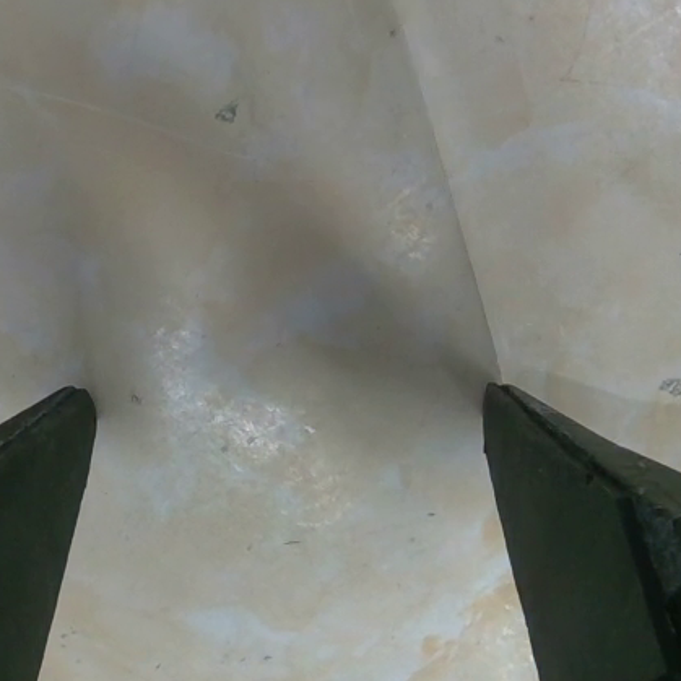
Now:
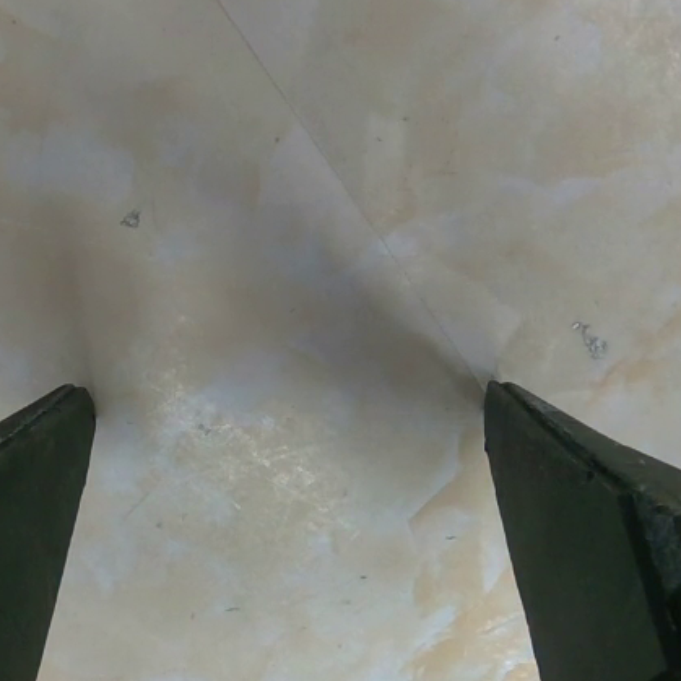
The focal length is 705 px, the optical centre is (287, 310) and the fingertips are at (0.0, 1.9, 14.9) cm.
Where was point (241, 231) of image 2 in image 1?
[343, 133]
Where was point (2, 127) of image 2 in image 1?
[96, 2]
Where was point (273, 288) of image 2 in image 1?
[370, 198]
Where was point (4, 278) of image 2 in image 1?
[84, 171]
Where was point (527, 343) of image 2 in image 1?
[629, 274]
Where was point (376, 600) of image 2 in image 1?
[436, 543]
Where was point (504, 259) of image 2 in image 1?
[618, 178]
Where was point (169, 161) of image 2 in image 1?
[275, 50]
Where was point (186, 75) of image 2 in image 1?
out of view
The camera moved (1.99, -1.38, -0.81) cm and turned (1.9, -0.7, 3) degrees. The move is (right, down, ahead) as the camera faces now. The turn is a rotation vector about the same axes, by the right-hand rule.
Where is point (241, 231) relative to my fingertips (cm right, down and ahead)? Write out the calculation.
Same point in image 1: (343, 133)
Lens distortion: small
Corrected for the turn = (343, 133) rotated by (-1.9, 0.7, -3) degrees = (343, 155)
Disparity in x = 343 − 241 = 102 px
Pixels from centre = 343 − 287 = 56 px
Depth = (focal length × move right − pixels from centre × move ahead) / disparity = (705 × 1.99 − 56 × (-0.81)) / 102 = (1402.95 − (-45.36)) / 102 = 1448.31 / 102 = 14.2 cm
Right of the camera = (x − centre x) × depth / focal length = (241 − 287) × 14.2 / 705 = -0.9 cm
Down from the camera = (y − centre y) × depth / focal length = (231 − 310) × 14.2 / 705 = -1.6 cm
Offset = (right, down, depth) − fingertips = (-0.9, -1.6, 14.2) − (0.0, 1.9, 14.9) = (-0.9, -3.5, -0.7) cm
Would closing now pinch that exact spot? no
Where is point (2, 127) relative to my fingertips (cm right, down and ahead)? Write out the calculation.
Same point in image 1: (96, 2)
Lens distortion: small
Corrected for the turn = (96, 2) rotated by (-1.9, 0.7, -3) degrees = (93, 40)
Disparity in x = 93 − 2 = 91 px
Pixels from centre = 93 − 287 = -194 px
Depth = (focal length × move right − pixels from centre × move ahead) / disparity = (705 × 1.99 − (-194) × (-0.81)) / 91 = (1402.95 − 157.14) / 91 = 1245.81 / 91 = 13.7 cm
Right of the camera = (x − centre x) × depth / focal length = (2 − 287) × 13.7 / 705 = -5.5 cm
Down from the camera = (y − centre y) × depth / focal length = (127 − 310) × 13.7 / 705 = -3.6 cm
Offset = (right, down, depth) − fingertips = (-5.5, -3.6, 13.7) − (0.0, 1.9, 14.9) = (-5.5, -5.5, -1.2) cm
Would closing now pinch that exact spot? no
